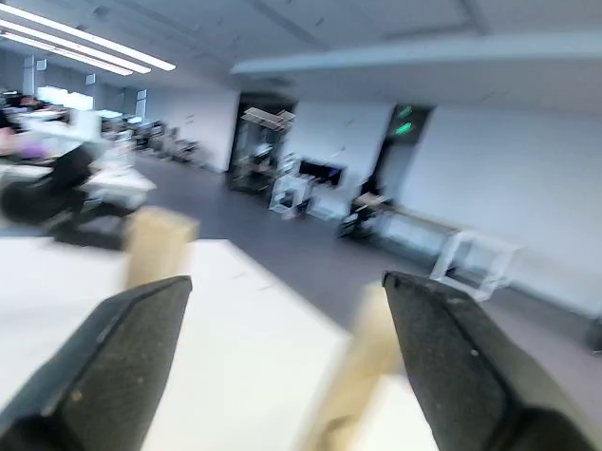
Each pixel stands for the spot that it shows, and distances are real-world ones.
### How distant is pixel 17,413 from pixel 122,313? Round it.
1 inch

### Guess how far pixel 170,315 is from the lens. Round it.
3 inches

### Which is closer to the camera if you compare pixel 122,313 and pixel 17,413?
pixel 17,413

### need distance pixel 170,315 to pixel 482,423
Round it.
3 inches

